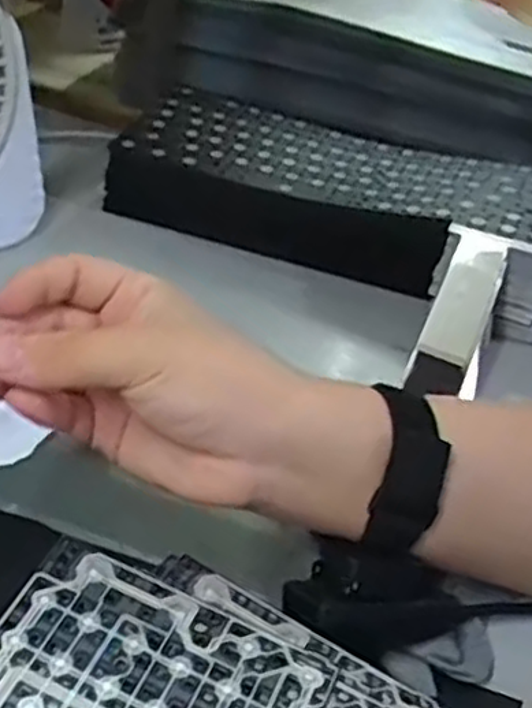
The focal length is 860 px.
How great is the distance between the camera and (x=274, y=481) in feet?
1.098

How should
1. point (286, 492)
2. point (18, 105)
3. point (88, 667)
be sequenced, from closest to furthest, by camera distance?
point (88, 667) → point (286, 492) → point (18, 105)

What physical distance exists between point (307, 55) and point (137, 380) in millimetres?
490

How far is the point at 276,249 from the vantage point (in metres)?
0.620

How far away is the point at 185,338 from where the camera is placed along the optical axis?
1.074 feet

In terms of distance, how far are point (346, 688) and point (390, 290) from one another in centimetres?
34.1

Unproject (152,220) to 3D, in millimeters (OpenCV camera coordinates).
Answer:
(-82, -96, 637)

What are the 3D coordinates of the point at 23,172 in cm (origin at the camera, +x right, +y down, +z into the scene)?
(-15.5, -11.5, 56.5)

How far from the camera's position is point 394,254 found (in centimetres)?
57.9

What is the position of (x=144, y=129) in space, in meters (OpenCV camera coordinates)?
(-0.088, -0.161, 0.642)

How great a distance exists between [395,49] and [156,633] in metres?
0.535

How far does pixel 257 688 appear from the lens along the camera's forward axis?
0.302 metres

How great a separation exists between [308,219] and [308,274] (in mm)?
38

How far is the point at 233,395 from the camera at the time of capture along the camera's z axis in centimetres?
32.1

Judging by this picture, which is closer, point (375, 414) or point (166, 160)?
point (375, 414)

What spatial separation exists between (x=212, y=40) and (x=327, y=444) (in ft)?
1.683

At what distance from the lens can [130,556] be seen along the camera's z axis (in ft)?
1.309

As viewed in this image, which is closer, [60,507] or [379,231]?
[60,507]

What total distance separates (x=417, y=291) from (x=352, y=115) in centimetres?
22.7

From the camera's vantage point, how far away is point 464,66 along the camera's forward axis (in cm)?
69.4

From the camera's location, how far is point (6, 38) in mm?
513

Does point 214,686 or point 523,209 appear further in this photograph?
point 523,209

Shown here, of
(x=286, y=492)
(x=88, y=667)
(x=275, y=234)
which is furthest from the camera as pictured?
(x=275, y=234)
